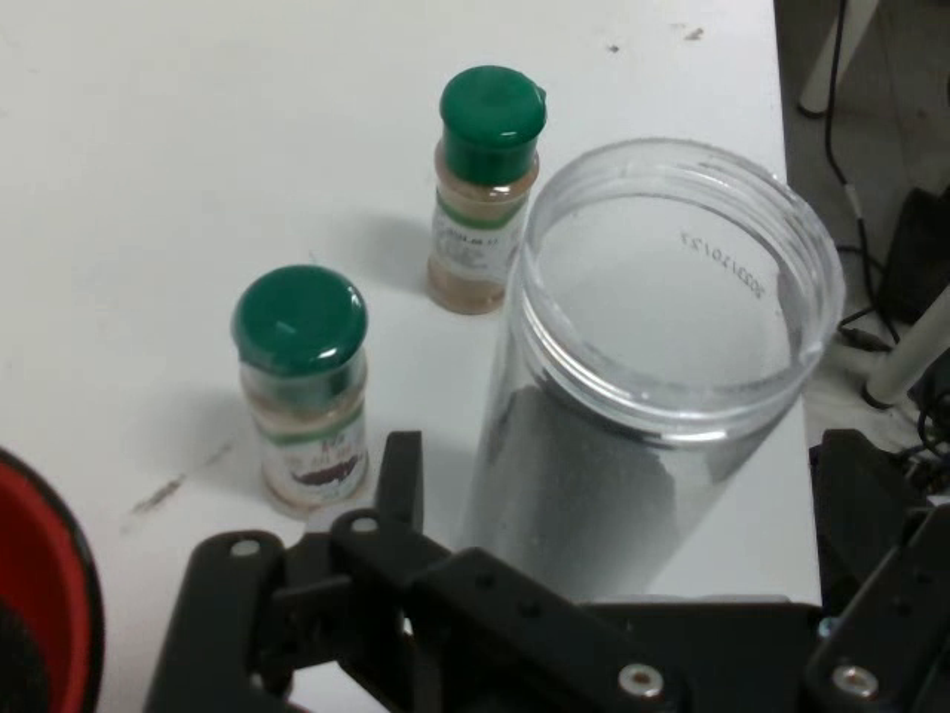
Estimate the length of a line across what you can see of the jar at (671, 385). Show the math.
Real size ≈ 5.9 cm
Opposite edges: (505, 305), (771, 434)
Size in pixels = √((771 − 505)² + (434 − 305)²) = 296 px
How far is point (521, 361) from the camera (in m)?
0.180
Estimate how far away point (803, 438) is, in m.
0.356
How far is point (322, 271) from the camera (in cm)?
25.8
